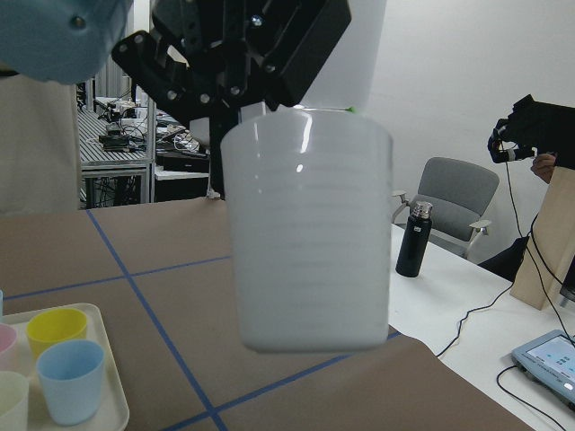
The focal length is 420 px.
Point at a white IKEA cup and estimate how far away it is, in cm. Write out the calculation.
Pixel: (308, 172)
Edges: (306, 110), (306, 350)
Size in pixels = 350 - 110 = 240 px
True size ~ 9.6 cm
Distance from the camera = focal length * true size / size in pixels = 420 * 9.6 / 240 = 16.8 cm
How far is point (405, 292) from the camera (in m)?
1.17
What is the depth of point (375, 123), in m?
0.18
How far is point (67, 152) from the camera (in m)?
1.58
